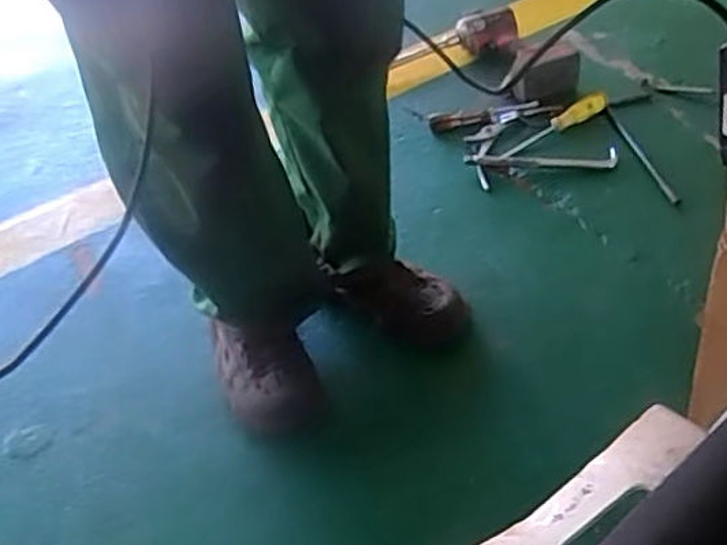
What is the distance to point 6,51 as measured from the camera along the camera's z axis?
194.4cm

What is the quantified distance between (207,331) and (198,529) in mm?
299

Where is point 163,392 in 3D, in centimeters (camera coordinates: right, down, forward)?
(-24.8, 15.3, 101.4)

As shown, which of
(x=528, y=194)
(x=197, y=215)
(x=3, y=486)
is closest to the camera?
(x=197, y=215)

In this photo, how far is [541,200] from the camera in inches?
45.82

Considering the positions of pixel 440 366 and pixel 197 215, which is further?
pixel 440 366

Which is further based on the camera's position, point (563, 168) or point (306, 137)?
point (563, 168)

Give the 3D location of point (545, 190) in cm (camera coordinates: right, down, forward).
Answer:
(28.5, -12.8, 117.6)

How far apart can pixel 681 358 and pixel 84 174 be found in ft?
3.28

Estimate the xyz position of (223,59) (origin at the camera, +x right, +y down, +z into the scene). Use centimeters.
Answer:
(-11.4, -17.9, 68.3)

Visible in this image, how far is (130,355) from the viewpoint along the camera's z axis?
1.06m

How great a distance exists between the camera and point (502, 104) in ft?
4.30

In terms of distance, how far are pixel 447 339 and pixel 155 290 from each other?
0.42m

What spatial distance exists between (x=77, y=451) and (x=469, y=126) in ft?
2.52

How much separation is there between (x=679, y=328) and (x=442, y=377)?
12.58 inches

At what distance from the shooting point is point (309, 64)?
2.657 feet

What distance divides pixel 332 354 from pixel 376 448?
0.464 ft

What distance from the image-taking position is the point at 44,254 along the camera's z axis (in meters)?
1.24

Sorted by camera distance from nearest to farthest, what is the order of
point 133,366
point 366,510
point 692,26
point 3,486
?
point 366,510 < point 3,486 < point 133,366 < point 692,26

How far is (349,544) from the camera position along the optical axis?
32.73 inches

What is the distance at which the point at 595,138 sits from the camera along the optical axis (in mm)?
1244

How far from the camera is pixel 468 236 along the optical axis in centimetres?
114.3

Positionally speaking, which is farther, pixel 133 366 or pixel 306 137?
pixel 133 366
